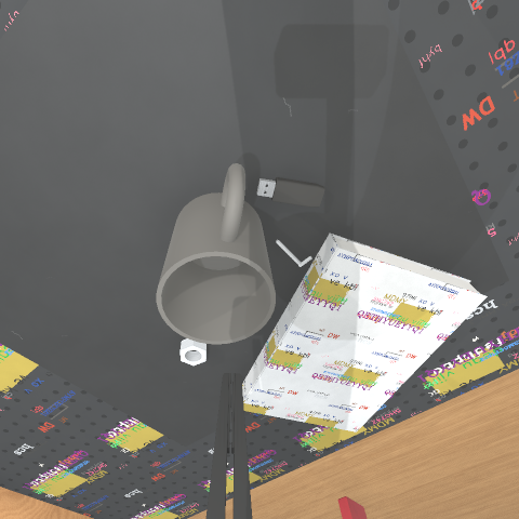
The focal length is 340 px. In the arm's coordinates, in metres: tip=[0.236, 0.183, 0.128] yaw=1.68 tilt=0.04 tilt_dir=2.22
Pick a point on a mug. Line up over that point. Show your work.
Mug: pixel (217, 283)
Spot straight below the gripper: (228, 208)
Offset right in the image: about -0.009 m
Offset up in the image: about -0.058 m
Image right, in the arm's axes = (cos(yaw), sin(yaw)) = (cos(1.68), sin(1.68)) = (-0.109, 0.994)
Image up, in the arm's axes = (-sin(yaw), cos(yaw)) = (-0.994, -0.109)
Move = offset right * image right + offset up * image up = -0.009 * (-0.109, 0.994) + (-0.058) * (-0.994, -0.109) = (0.059, -0.003) m
New position = tip + move = (0.236, 0.183) + (0.059, -0.003) = (0.295, 0.180) m
Distance to move = sqrt(0.059^2 + (-0.003)^2) = 0.059 m
Lined up before moving (within 0.02 m)? 0.059 >= 0.02, so no
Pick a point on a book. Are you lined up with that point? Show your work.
Book: pixel (354, 335)
Spot straight below the gripper: (228, 208)
Offset right in the image: about 0.118 m
Offset up in the image: about -0.120 m
Image right, in the arm's axes = (cos(yaw), sin(yaw)) = (cos(1.68), sin(1.68)) = (-0.109, 0.994)
Image up, in the arm's axes = (-sin(yaw), cos(yaw)) = (-0.994, -0.109)
Move = offset right * image right + offset up * image up = 0.118 * (-0.109, 0.994) + (-0.120) * (-0.994, -0.109) = (0.106, 0.130) m
New position = tip + move = (0.236, 0.183) + (0.106, 0.130) = (0.342, 0.313) m
Distance to move = sqrt(0.106^2 + 0.130^2) = 0.168 m
Lined up (within 0.02 m)? 0.168 >= 0.02, so no
